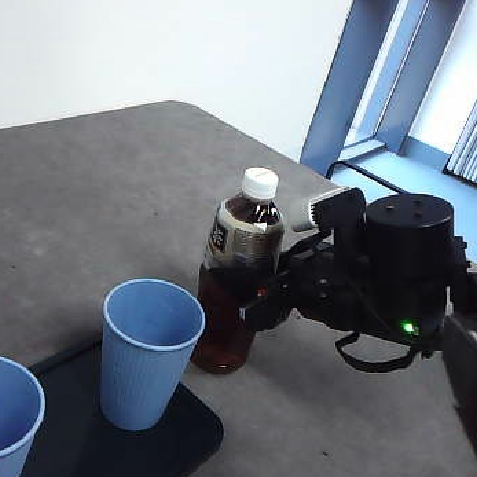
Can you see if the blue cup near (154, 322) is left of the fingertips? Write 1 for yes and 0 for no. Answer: 1
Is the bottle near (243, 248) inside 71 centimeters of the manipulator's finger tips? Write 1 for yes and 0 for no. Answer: 1
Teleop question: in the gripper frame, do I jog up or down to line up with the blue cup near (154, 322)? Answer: down
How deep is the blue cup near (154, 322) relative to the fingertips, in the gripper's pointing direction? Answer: 36.9 centimeters
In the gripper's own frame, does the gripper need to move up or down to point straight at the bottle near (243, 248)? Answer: down
